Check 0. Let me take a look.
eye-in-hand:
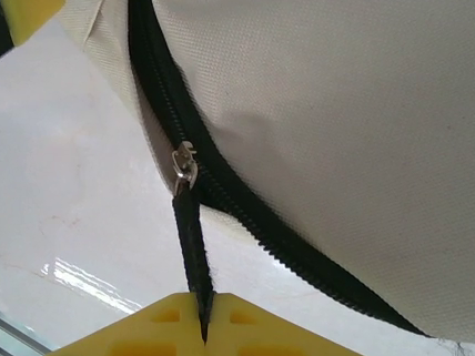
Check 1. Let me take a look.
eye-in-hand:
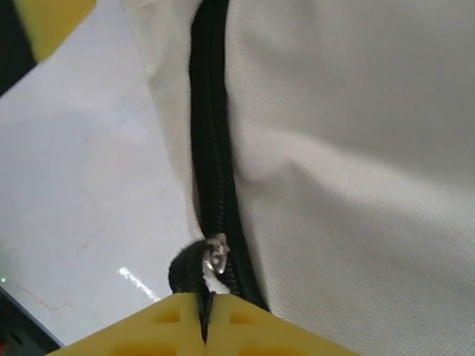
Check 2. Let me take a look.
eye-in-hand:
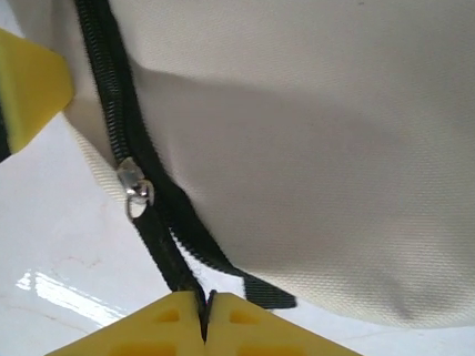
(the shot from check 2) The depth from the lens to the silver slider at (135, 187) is 158 millimeters.
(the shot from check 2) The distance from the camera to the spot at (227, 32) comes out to 168 millimeters.
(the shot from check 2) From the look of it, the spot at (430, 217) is 161 millimeters from the camera.
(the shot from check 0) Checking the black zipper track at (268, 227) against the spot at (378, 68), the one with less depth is the spot at (378, 68).
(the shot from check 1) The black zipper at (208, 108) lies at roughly 204 millimeters from the camera.
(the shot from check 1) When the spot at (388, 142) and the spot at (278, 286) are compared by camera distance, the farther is the spot at (278, 286).
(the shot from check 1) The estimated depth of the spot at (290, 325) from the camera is 78 millimeters.
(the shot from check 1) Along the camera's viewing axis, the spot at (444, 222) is 173 millimeters out.
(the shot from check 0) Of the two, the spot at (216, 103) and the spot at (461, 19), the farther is the spot at (216, 103).
